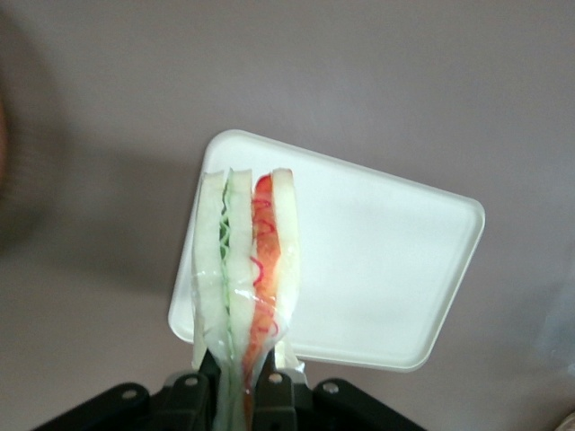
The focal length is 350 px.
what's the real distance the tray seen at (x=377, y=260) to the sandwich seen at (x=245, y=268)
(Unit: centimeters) 35.1 cm or so.
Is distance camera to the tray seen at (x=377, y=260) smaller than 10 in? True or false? false
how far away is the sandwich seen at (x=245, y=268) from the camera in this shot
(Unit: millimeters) Maybe 143 mm.
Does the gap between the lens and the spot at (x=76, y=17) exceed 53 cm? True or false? false
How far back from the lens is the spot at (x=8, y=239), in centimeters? Depth: 37.0 cm.
